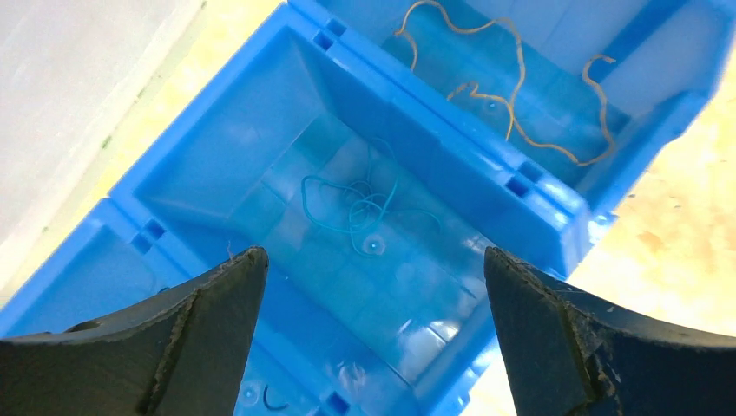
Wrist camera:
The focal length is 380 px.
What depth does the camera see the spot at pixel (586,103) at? 30.8 cm
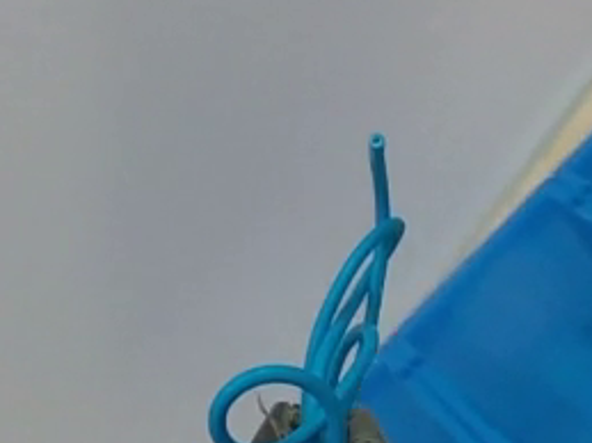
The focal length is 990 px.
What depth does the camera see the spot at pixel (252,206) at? 75.6 cm
